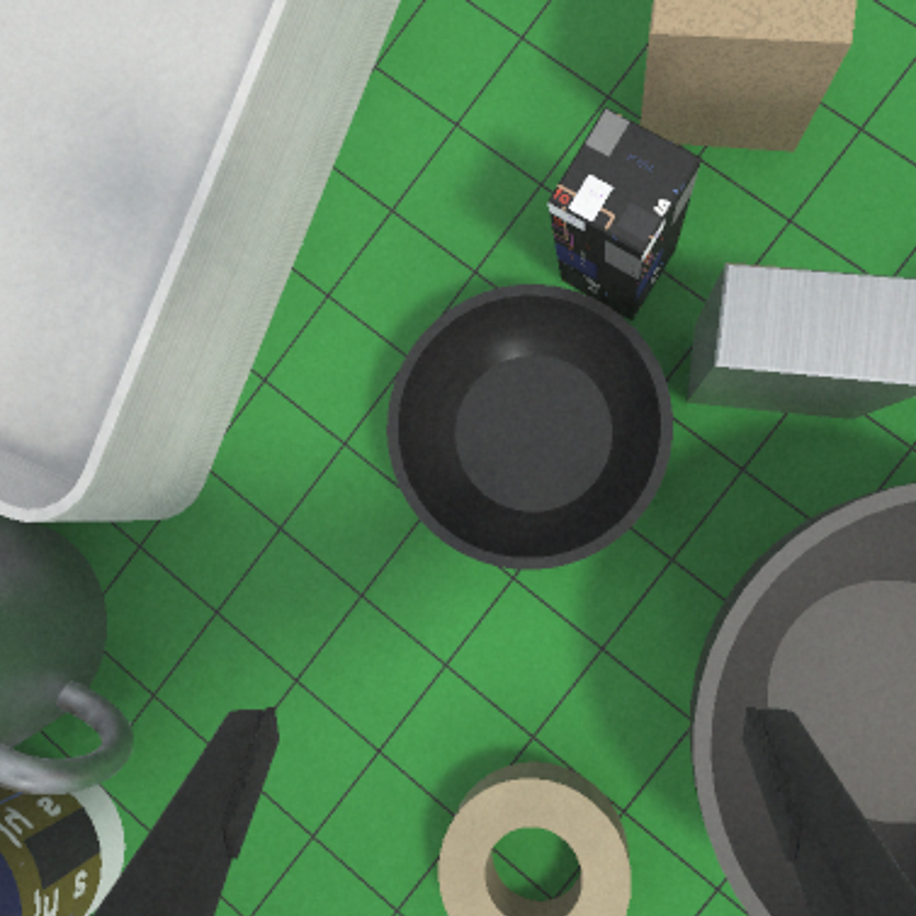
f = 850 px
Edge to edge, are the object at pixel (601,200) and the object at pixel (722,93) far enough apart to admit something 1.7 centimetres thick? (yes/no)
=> Yes
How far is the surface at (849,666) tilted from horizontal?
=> 0°
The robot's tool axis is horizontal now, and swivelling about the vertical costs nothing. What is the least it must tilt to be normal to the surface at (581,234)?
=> 0°
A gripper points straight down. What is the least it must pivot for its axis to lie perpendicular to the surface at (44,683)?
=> 84°
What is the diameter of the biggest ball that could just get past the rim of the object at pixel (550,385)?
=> 8.5 centimetres
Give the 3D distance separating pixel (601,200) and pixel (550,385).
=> 8.6 centimetres
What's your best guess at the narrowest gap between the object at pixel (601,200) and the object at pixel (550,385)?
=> 0.6 centimetres
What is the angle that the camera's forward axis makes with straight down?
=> 10°
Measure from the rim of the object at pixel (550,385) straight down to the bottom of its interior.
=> 2.5 centimetres
